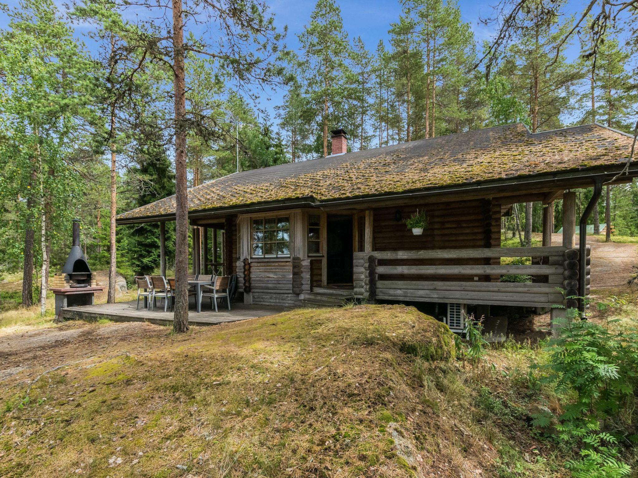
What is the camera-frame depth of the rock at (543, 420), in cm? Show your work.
Edge pixels: (543, 405), (543, 432)
True size across the line of sight ~ 22.1 cm
Size in the image = 432 - 405 = 27 px
Focal length ~ 310 px
Distance from the camera = focal length * true size / size in the image = 310 * 22.1 / 27 = 253.7 cm
